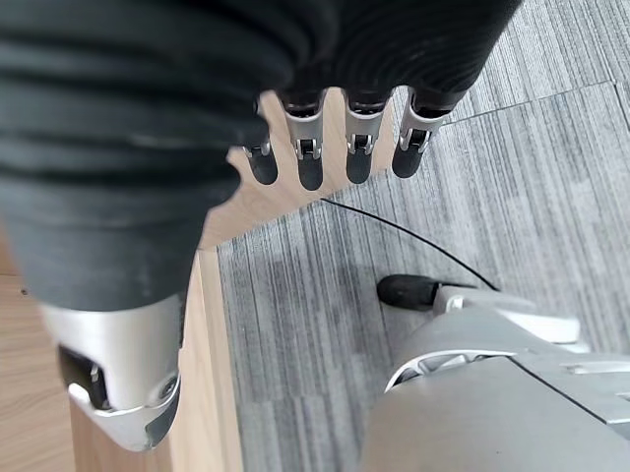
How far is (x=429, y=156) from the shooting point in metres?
0.603

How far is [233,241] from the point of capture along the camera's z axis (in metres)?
0.692

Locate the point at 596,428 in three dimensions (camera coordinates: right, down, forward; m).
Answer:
(0.105, 0.063, 0.108)

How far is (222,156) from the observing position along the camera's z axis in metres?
0.060

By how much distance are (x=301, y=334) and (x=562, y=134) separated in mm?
606

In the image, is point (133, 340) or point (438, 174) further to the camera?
point (438, 174)

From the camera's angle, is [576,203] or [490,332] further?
[576,203]

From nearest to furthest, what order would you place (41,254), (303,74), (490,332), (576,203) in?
(41,254), (303,74), (490,332), (576,203)

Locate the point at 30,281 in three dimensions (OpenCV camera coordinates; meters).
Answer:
(-0.049, 0.005, 0.057)

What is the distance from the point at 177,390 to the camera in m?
0.102

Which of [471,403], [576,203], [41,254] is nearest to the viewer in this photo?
[41,254]

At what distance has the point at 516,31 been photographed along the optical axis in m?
0.585

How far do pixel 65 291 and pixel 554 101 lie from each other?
2.510ft

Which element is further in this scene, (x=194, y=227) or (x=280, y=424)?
(x=280, y=424)

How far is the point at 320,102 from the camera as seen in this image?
12.5 centimetres

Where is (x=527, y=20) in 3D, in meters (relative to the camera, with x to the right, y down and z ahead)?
(0.435, -0.441, 0.582)

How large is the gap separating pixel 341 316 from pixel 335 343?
5.5 cm

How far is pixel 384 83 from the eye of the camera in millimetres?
78

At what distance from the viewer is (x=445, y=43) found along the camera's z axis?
6.5cm

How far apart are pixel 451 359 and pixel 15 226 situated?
215mm

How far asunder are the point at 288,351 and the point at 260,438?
18.3 centimetres

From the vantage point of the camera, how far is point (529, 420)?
119 mm

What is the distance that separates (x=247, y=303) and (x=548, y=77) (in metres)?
0.722
